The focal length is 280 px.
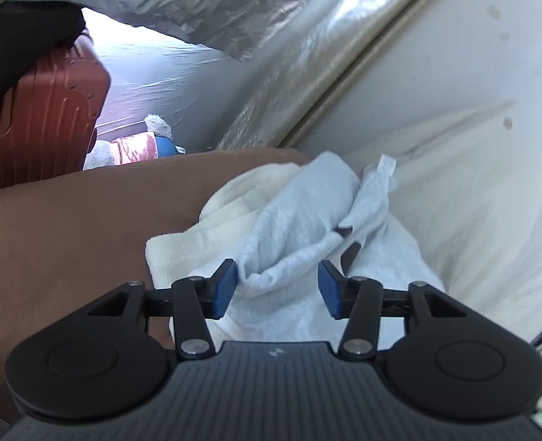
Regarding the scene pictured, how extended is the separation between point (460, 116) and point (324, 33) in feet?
1.642

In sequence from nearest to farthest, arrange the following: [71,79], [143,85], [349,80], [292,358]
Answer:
1. [292,358]
2. [71,79]
3. [143,85]
4. [349,80]

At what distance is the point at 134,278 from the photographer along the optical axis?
203 millimetres

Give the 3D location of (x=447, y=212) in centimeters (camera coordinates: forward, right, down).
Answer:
(64.1, 47.6, -1.7)

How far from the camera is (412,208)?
0.694m

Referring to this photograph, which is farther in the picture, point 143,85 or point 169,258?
point 143,85

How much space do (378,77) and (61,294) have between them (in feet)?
3.856

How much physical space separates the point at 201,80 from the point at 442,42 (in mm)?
941

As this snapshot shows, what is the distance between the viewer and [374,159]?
0.824 m

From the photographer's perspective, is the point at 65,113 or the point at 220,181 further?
the point at 220,181

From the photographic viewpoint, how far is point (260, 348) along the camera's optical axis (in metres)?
0.063

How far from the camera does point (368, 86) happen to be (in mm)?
985

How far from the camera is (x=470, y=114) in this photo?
2.125ft

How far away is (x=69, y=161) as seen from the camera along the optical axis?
269 mm

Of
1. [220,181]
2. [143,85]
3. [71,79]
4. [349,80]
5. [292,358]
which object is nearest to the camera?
[292,358]

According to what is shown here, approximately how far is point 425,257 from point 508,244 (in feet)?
0.825

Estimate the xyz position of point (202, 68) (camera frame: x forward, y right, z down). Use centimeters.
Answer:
(69.7, -20.0, -43.6)

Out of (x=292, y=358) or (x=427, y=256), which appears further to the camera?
(x=427, y=256)

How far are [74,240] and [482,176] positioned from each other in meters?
0.845

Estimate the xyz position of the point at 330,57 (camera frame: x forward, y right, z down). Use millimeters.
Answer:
(716, 179, -487)

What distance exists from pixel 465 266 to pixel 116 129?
3.410 feet

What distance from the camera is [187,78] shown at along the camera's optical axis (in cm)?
69.7

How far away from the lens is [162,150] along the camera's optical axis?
651 millimetres
